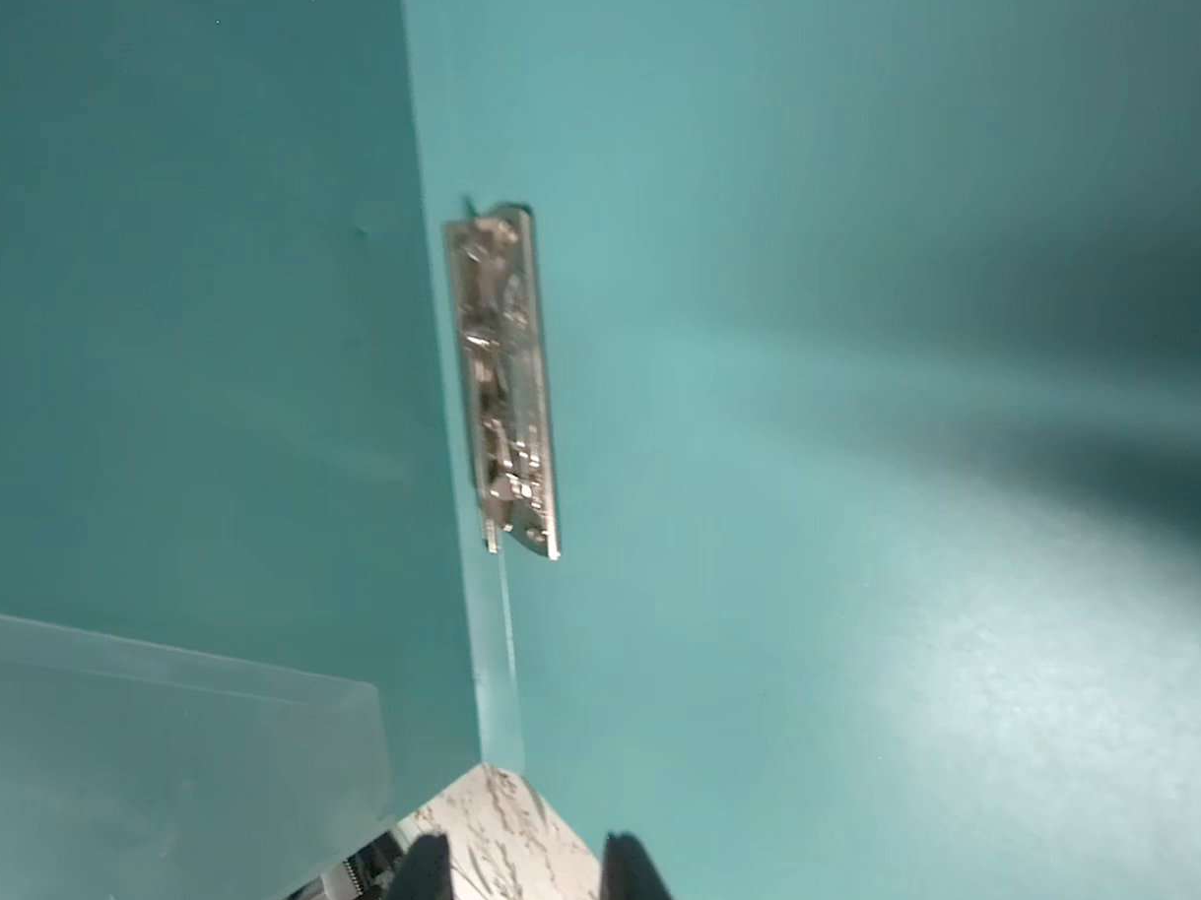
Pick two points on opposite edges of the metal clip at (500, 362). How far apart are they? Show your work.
Actual span ≈ 8.7 cm
Endpoints: (486, 210), (517, 541)
Span in pixels = sqrt((517 - 486)^2 + (541 - 210)^2) = 332 px
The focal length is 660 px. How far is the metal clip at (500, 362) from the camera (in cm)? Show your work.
Distance from the camera = focal length * actual span / span in pixels = 660 * 8.7 / 332 = 17.3 cm
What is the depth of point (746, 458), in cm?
12.8
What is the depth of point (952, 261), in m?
0.097
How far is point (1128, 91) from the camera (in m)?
0.079
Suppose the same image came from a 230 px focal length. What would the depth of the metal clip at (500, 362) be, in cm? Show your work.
Distance from the camera = focal length * actual span / span in pixels = 230 * 8.7 / 332 = 6.0 cm
